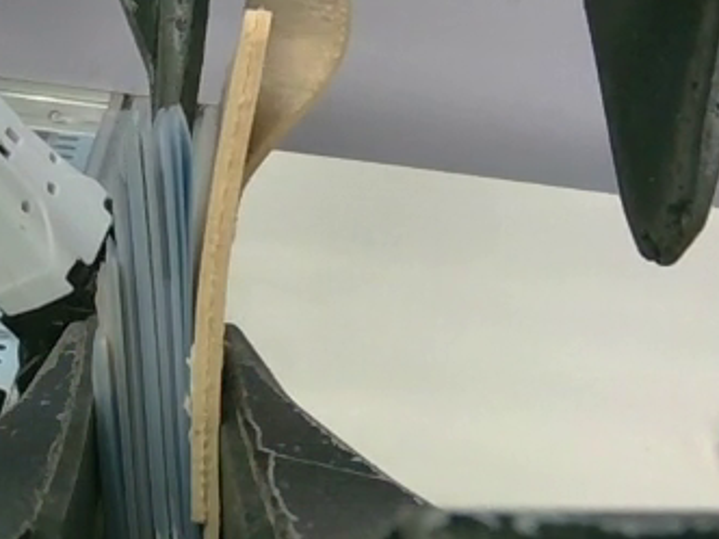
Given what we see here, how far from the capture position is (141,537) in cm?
10.5

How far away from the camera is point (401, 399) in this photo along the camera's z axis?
596 millimetres

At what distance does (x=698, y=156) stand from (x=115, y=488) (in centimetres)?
10.9

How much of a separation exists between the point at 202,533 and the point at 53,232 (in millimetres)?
329

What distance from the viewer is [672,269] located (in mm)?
719

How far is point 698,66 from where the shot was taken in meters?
0.163

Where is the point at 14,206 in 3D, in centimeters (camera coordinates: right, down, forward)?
(-15.2, -2.7, 39.3)

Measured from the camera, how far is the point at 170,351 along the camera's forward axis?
10.6cm

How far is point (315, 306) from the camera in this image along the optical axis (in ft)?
2.080

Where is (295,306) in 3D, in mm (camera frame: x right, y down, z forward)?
(-45, 25, 631)

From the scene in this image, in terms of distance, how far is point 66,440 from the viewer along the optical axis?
0.091m

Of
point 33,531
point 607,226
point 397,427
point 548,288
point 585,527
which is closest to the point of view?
point 585,527

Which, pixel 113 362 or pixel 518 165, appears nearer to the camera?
pixel 113 362

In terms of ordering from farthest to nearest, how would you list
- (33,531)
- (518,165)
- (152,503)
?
(518,165), (152,503), (33,531)

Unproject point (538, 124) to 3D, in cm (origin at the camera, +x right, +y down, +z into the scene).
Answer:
(13.5, -11.4, 77.2)

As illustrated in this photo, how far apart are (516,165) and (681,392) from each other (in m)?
0.240

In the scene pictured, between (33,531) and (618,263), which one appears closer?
(33,531)

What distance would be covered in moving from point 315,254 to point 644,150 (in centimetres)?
49.8

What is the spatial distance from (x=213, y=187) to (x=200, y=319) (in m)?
0.015

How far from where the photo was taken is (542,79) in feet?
2.431

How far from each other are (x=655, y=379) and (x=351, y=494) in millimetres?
595

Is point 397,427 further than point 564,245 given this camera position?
No

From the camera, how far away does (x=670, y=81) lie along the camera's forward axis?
17.0 centimetres
